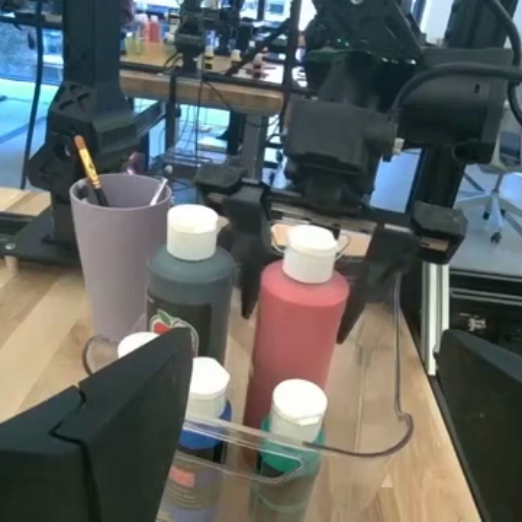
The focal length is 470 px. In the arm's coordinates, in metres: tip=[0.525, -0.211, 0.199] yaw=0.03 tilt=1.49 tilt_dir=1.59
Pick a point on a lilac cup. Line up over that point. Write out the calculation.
Lilac cup: at (115, 247)
Where the gripper would land: below the image
Offset right in the image ≈ -0.119 m
Offset up in the image ≈ 0.233 m
Image right, in the arm's axes = (cos(yaw), sin(yaw)) = (cos(0.03), sin(0.03)) = (1.000, 0.030)
Image up, in the arm's axes = (-sin(yaw), cos(yaw)) = (-0.030, 1.000)
Move = offset right * image right + offset up * image up = -0.119 * (1.000, 0.030) + 0.233 * (-0.030, 1.000) = (-0.126, 0.229) m
Goal = tip + move = (0.525, -0.211) + (-0.126, 0.229) = (0.399, 0.018) m
Length of the move = sqrt((-0.126)^2 + 0.229^2) = 0.261 m
Lined up to begin with (within 0.02 m)? 0.261 >= 0.02, so no
